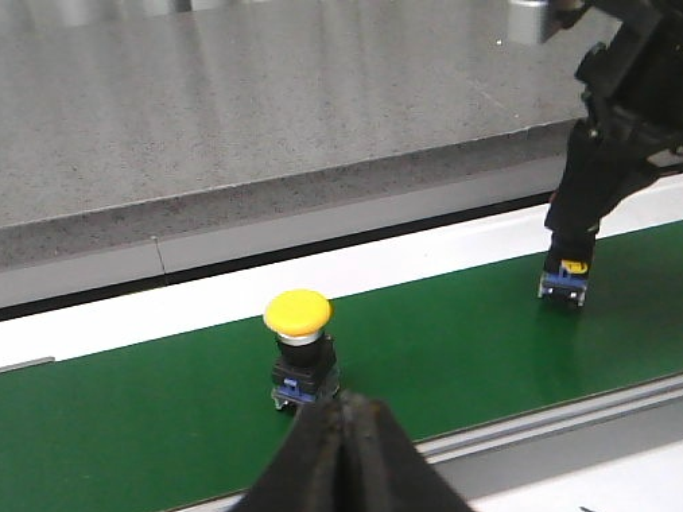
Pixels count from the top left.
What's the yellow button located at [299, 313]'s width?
Probably around 3.6 cm.
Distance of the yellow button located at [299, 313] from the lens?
About 35.5 cm.
